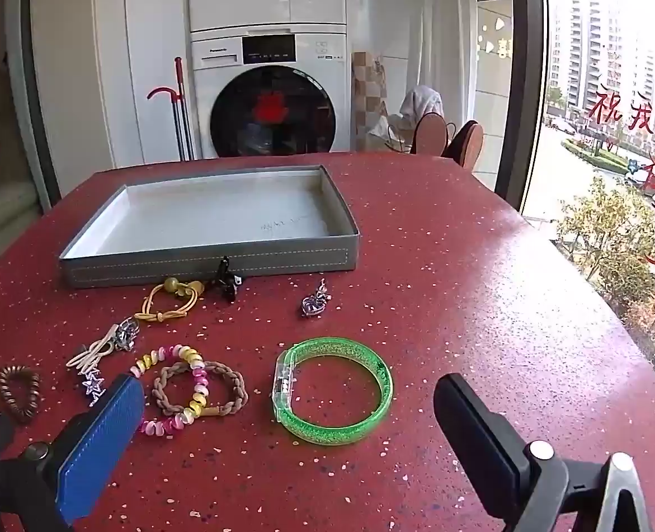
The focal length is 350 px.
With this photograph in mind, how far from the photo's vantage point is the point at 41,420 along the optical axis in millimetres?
154

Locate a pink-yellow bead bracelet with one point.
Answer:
(177,390)

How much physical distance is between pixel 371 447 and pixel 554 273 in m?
0.291

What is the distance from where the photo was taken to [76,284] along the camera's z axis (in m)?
0.272

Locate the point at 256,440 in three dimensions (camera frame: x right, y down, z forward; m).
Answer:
(-0.038, 0.098, 0.173)

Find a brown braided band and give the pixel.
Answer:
(207, 390)

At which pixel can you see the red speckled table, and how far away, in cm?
[493, 317], 26.7 cm

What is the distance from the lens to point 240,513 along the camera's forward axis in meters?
0.135

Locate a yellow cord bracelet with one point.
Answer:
(169,303)

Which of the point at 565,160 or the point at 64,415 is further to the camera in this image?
the point at 565,160

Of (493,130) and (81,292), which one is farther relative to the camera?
(493,130)

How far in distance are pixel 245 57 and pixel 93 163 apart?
67.2 centimetres

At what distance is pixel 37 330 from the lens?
22.3 cm

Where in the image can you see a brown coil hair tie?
[18,392]

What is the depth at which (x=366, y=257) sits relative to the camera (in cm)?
33.9

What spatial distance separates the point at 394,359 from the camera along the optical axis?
23.0 cm

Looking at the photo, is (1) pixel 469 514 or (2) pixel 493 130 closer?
(1) pixel 469 514

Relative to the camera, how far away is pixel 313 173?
0.469 meters

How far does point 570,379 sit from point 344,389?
0.593 ft

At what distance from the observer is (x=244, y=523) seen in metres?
0.131

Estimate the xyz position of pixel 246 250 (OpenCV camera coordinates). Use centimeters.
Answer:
(-6.8, -1.3, 28.6)

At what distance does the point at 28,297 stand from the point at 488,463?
1.328 ft

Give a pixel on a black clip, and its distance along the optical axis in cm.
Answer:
(227, 281), 27.2 cm
